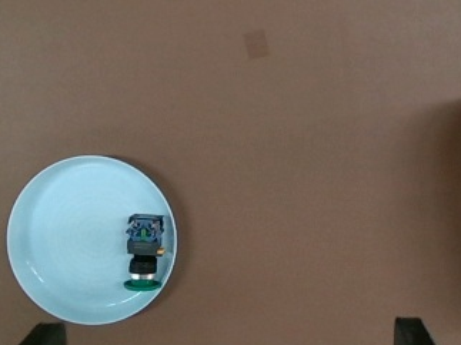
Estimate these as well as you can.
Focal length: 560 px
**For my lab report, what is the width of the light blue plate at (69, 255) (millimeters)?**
The real width of the light blue plate at (69, 255) is roughly 183mm.

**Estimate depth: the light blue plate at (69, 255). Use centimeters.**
From where the picture was taken, the light blue plate at (69, 255) is about 60.9cm away.

